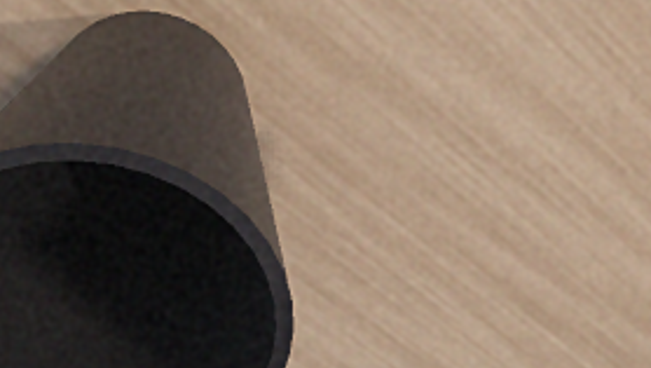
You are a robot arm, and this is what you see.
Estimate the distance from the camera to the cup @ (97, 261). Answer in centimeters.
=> 21.5
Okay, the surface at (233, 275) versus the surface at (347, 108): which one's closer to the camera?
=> surface at (233, 275)
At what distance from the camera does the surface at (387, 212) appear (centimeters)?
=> 25.3
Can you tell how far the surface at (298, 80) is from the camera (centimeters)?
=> 23.3
